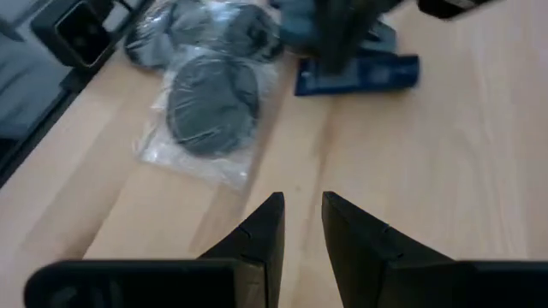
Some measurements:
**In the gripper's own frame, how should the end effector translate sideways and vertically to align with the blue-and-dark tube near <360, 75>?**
5.9 cm to the right, 3.7 cm up

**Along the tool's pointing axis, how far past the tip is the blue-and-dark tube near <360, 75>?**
Approximately 14.3 cm

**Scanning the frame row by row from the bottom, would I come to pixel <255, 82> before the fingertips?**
No

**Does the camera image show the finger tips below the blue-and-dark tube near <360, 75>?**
Yes

